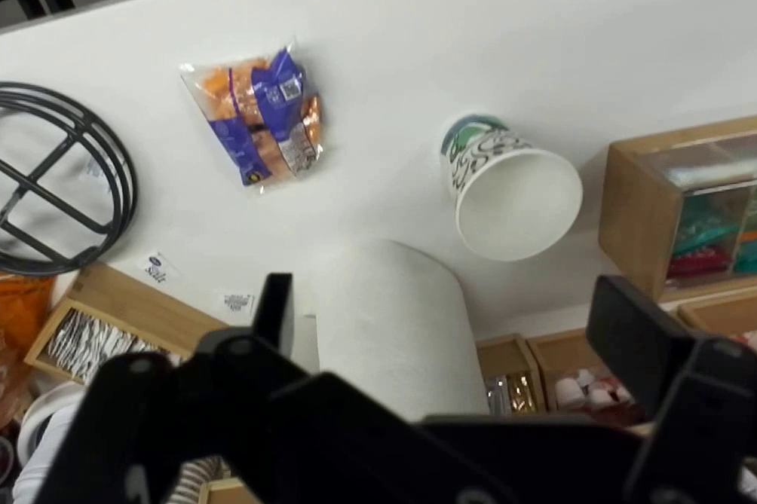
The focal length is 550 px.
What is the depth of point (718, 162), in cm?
44.3
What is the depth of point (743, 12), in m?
0.43
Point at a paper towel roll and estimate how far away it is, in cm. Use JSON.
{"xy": [387, 323], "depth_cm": 43.8}
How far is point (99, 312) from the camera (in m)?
0.47
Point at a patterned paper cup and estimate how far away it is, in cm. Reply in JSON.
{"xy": [517, 200], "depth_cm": 40.7}
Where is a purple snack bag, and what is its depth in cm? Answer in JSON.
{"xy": [271, 112], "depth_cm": 41.2}
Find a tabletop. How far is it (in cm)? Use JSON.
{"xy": [391, 66], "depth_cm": 43.2}
